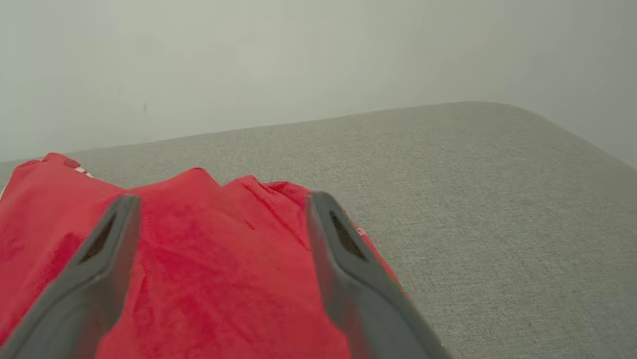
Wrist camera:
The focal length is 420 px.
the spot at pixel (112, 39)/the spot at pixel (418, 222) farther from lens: the spot at pixel (112, 39)
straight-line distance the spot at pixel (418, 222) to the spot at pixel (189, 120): 0.45 metres
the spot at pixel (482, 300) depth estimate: 0.26 metres
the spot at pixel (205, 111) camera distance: 0.64 metres
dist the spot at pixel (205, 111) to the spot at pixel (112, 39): 0.17 metres
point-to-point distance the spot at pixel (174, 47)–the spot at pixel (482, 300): 0.53 metres
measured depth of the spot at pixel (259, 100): 0.65 metres
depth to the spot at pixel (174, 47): 0.59 metres
